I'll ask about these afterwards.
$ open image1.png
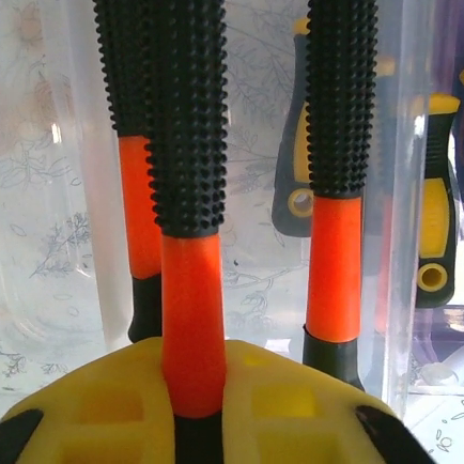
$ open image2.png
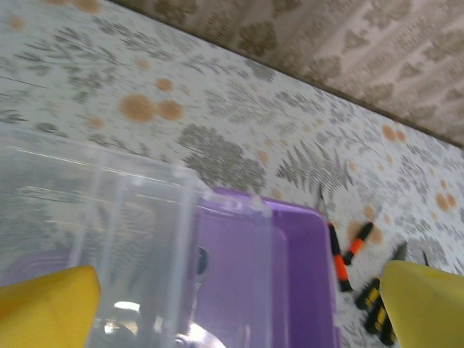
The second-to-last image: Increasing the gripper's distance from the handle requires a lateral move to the left.
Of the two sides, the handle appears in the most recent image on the right.
